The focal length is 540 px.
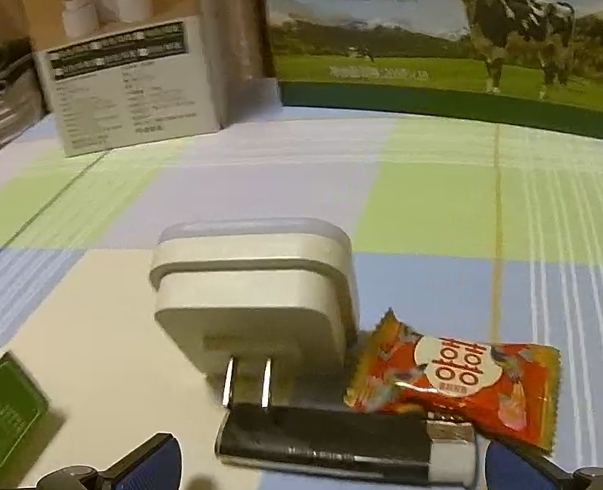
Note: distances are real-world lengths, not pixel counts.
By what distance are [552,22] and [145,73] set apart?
280 mm

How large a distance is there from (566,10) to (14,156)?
1.485 feet

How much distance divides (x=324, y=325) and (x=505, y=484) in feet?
0.23

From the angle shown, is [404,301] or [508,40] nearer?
[404,301]

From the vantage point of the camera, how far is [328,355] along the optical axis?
16.9cm

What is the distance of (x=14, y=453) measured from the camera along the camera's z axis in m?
0.18

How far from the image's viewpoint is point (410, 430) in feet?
0.51

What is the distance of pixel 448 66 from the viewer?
1.170ft

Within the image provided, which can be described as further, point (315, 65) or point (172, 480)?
point (315, 65)

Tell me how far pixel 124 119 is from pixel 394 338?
297 millimetres

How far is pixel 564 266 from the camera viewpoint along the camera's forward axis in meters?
0.23

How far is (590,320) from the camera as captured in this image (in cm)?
19.7

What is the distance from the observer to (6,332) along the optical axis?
0.785ft

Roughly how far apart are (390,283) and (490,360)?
72 millimetres

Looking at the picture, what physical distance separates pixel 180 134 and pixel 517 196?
24.7cm

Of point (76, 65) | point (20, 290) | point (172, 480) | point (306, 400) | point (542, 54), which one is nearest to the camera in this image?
point (172, 480)

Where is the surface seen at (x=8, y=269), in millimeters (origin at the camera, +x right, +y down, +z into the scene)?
(-171, 10, 287)

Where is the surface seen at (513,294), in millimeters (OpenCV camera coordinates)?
(88, 19, 216)

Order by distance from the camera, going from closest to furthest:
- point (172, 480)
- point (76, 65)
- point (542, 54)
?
point (172, 480)
point (542, 54)
point (76, 65)

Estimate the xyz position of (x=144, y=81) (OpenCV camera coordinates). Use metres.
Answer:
(-0.114, -0.121, 0.378)

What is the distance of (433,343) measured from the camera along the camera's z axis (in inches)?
6.90

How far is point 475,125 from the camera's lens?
0.36 metres

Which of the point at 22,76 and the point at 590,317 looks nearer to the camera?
the point at 590,317
